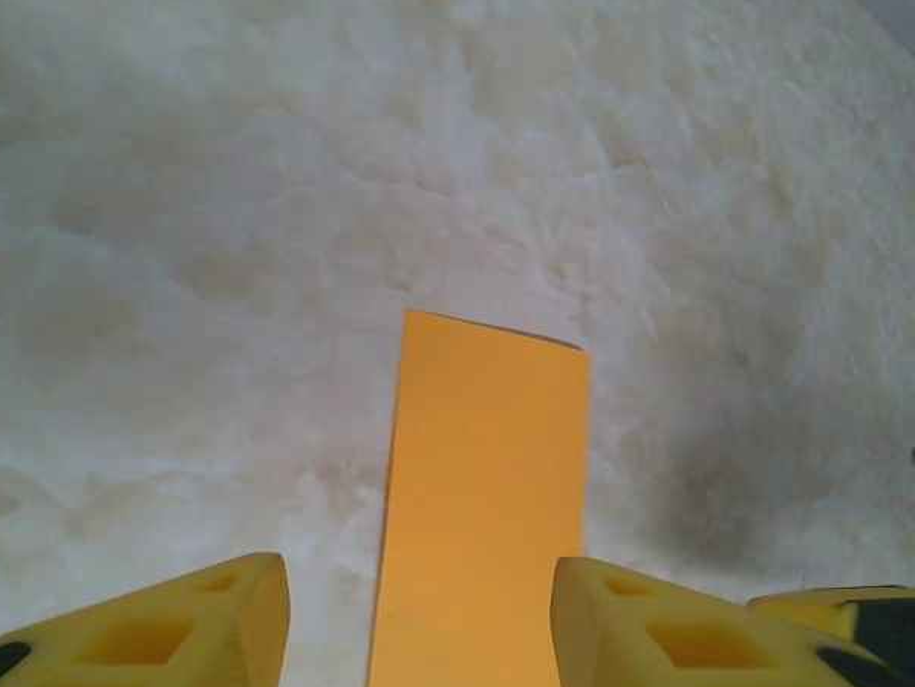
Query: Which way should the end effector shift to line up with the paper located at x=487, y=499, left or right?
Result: right
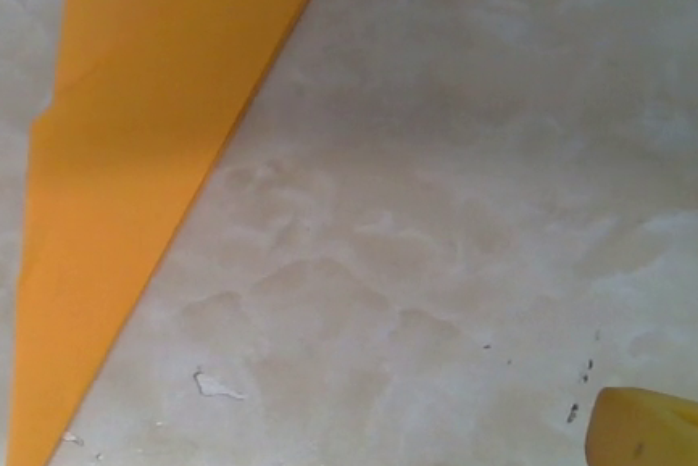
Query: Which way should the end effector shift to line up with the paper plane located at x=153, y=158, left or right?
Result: left
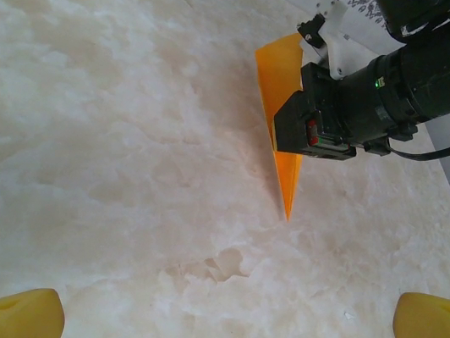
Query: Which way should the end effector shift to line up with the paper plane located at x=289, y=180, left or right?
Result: right
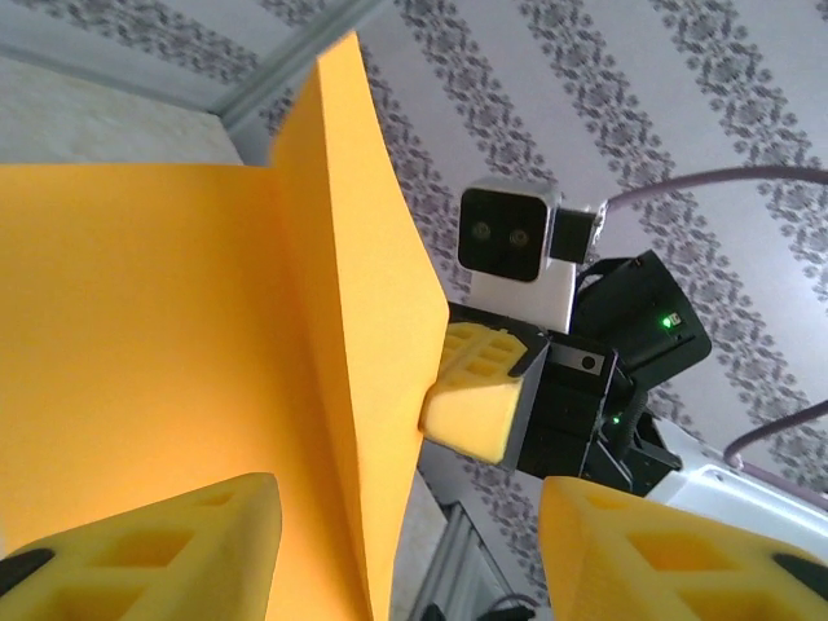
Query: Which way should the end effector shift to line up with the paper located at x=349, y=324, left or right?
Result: left
